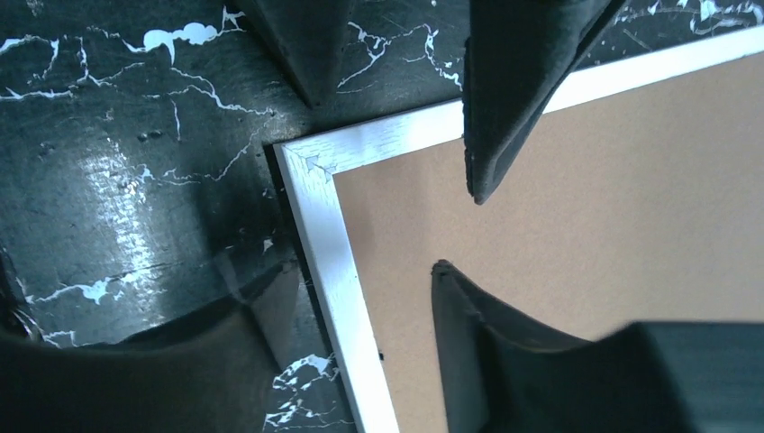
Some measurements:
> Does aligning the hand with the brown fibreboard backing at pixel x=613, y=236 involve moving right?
yes
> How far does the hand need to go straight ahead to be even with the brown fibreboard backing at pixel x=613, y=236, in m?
0.084 m ahead.
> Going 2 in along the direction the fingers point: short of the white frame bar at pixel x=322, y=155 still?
yes
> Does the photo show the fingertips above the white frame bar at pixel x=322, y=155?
No.
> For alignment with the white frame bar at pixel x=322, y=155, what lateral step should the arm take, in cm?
That's 2.1 cm to the left.
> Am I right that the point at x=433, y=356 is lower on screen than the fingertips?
Yes.
